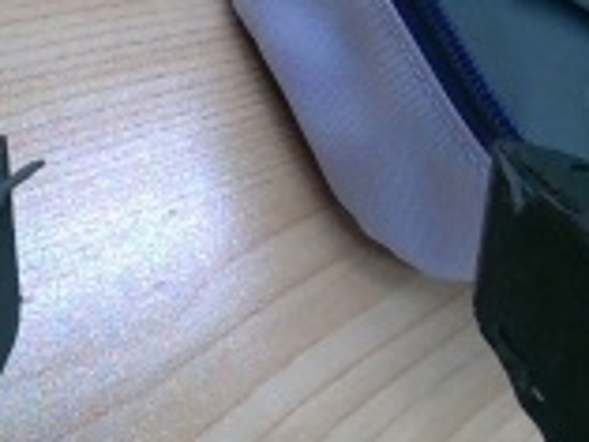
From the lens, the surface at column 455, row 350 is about 17.7 centimetres away.
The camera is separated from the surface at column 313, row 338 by 16.1 centimetres.
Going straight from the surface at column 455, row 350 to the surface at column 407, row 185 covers 4.1 centimetres.
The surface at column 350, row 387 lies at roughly 16.1 centimetres from the camera.
